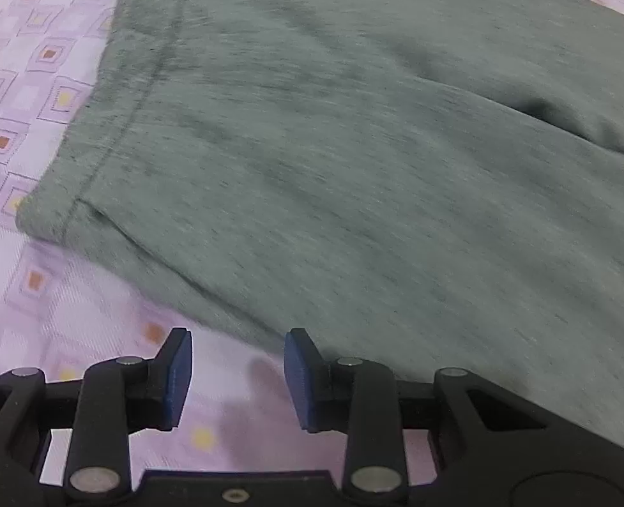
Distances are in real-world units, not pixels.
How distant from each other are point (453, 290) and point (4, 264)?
0.893 ft

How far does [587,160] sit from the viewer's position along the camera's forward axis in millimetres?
291

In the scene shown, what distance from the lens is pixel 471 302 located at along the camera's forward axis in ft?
0.834

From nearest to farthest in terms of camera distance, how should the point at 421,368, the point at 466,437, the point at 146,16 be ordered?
the point at 466,437
the point at 421,368
the point at 146,16

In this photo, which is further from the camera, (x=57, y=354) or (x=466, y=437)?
(x=57, y=354)

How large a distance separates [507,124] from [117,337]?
276 mm

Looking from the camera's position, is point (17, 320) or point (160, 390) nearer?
point (160, 390)

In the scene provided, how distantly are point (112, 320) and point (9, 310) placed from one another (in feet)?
0.232

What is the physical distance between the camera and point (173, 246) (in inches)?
9.96

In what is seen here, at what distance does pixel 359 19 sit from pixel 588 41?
0.765ft

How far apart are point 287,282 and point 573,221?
0.188 m

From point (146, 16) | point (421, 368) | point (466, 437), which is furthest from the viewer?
point (146, 16)

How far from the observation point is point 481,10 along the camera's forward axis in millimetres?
368

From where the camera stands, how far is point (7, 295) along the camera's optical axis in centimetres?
25.3

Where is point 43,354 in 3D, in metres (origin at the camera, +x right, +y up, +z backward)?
(-0.152, -0.060, -0.242)

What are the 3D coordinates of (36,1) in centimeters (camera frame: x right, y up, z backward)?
(-26.5, 25.3, -37.1)

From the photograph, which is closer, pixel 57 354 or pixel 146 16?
pixel 57 354

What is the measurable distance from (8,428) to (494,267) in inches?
9.94

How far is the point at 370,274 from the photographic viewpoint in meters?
0.258

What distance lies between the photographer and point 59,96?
0.319m

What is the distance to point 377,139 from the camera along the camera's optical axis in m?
0.292

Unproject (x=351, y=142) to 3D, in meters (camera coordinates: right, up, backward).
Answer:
(0.025, 0.067, -0.290)

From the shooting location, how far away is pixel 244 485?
62 millimetres
